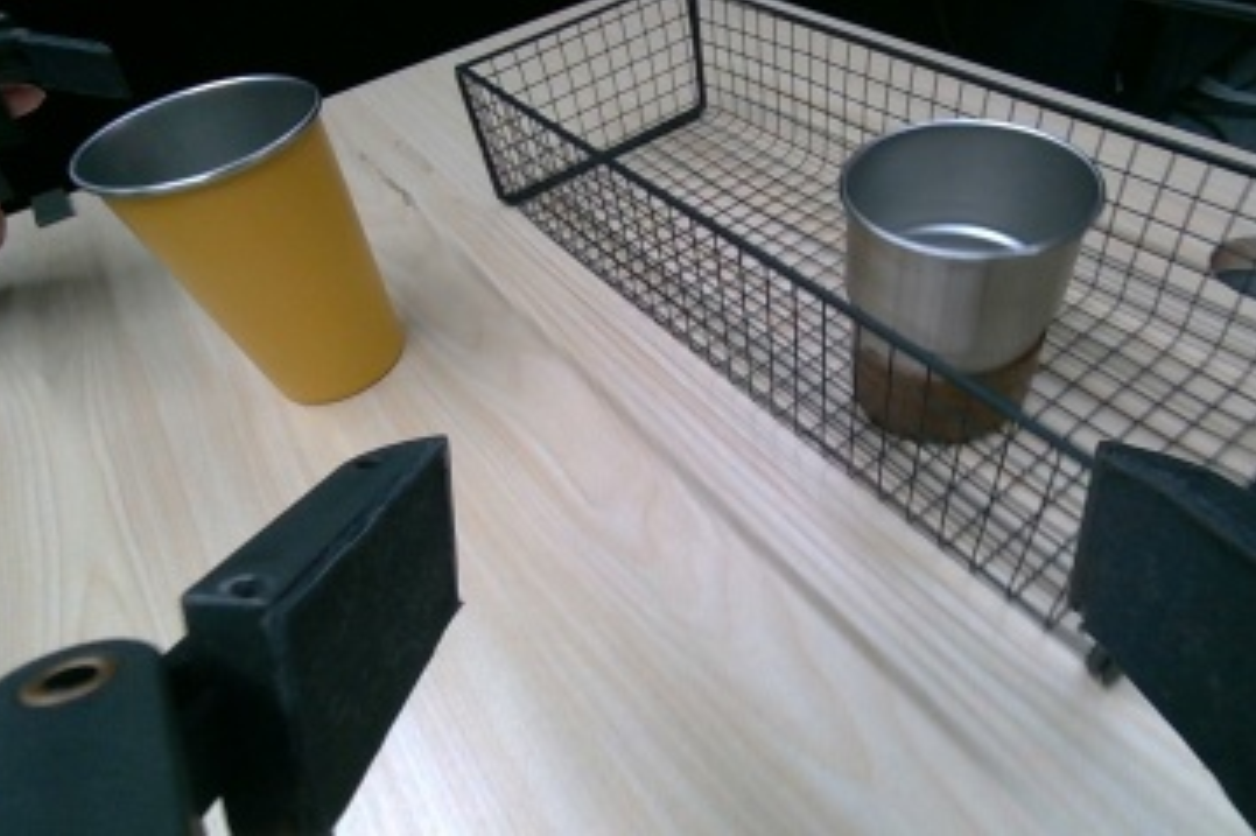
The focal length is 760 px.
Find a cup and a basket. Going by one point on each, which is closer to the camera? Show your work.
Cup: at (264, 285), depth ≈ 27.8 cm
Basket: at (676, 113), depth ≈ 47.2 cm
Compare the depths: 27.8 < 47.2
Closer to the camera: cup
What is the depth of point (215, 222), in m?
0.252
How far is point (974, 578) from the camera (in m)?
0.239
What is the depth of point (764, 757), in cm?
21.0
